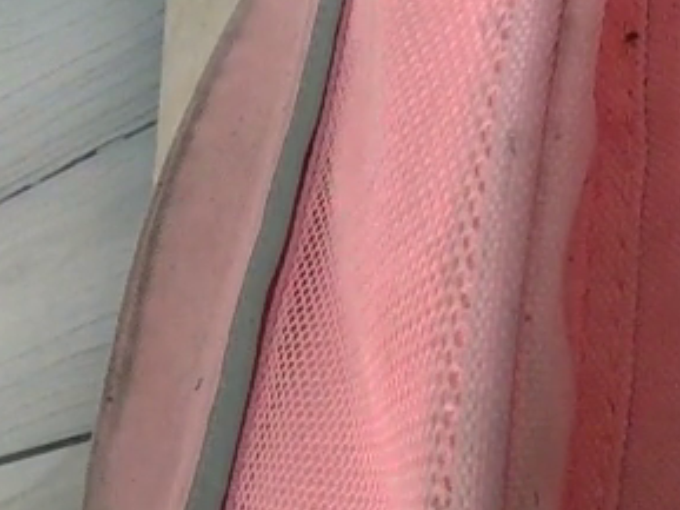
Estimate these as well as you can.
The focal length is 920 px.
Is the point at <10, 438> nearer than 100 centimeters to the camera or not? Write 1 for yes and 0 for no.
1

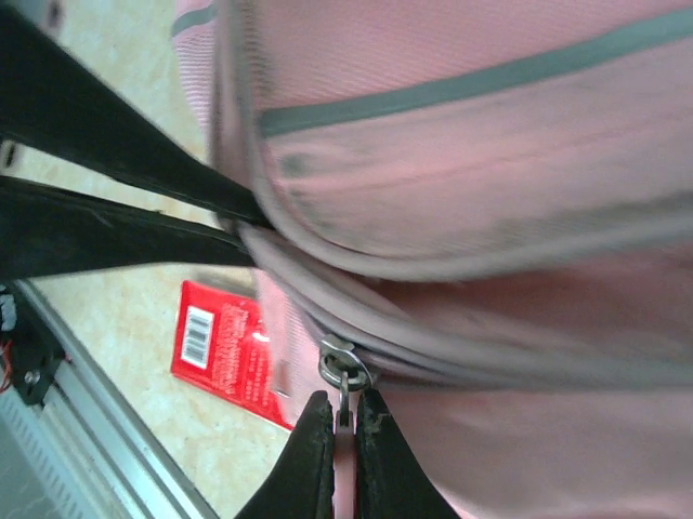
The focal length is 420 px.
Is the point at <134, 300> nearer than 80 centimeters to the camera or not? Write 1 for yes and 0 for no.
1

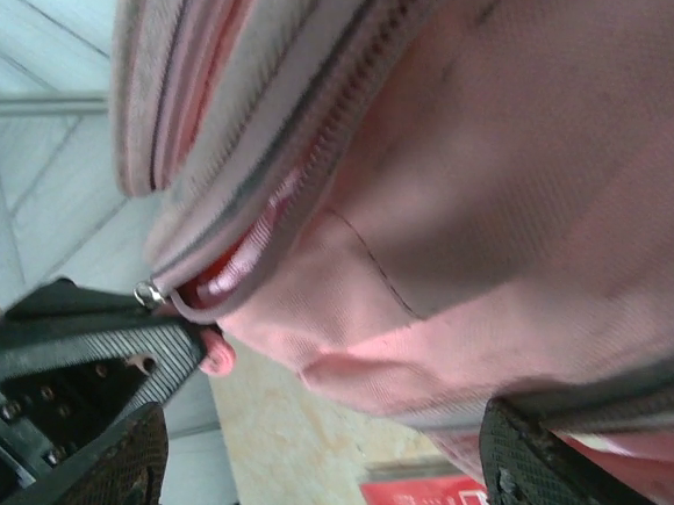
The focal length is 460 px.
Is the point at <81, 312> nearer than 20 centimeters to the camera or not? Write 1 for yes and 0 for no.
1

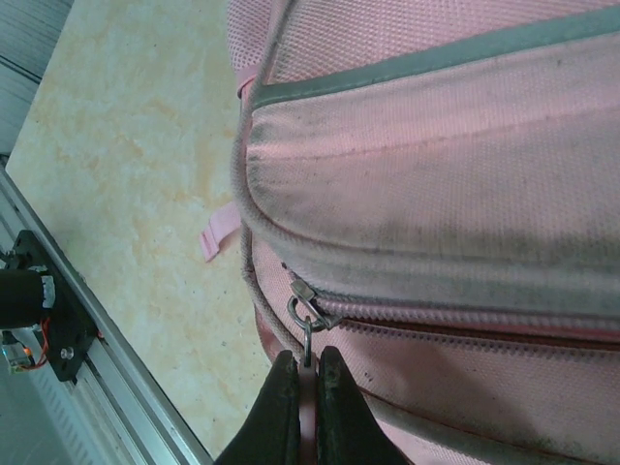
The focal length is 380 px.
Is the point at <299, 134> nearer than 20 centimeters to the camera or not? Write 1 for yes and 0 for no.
1

